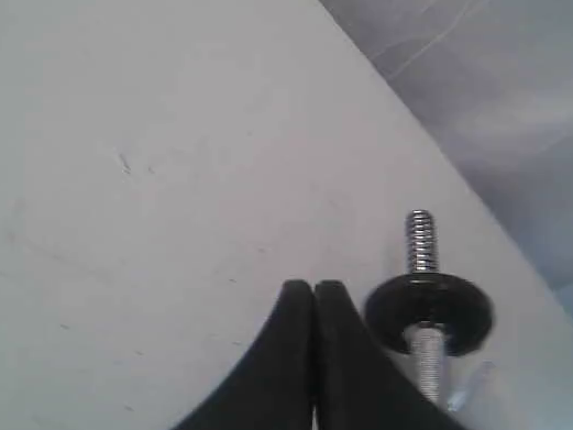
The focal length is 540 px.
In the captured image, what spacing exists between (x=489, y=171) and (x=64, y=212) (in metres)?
0.656

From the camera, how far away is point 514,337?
0.615 m

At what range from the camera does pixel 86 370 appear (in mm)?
218

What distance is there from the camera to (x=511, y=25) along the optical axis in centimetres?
66.5

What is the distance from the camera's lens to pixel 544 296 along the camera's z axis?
2.667 feet

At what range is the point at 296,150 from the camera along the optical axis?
1.457ft

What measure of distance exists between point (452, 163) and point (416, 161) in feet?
0.414

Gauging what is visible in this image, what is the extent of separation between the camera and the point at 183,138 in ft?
1.106

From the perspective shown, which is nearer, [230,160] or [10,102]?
[10,102]

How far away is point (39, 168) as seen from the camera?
247 mm

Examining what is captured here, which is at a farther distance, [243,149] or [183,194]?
[243,149]

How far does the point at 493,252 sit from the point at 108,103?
0.578 m

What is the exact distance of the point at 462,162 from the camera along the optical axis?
0.773 metres

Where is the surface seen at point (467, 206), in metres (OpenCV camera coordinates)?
(0.254, -0.012, 0.752)

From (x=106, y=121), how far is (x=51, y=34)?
5.7 cm

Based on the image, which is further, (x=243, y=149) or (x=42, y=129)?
(x=243, y=149)

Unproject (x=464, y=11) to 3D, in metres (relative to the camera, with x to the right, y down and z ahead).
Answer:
(0.228, -0.260, 0.673)
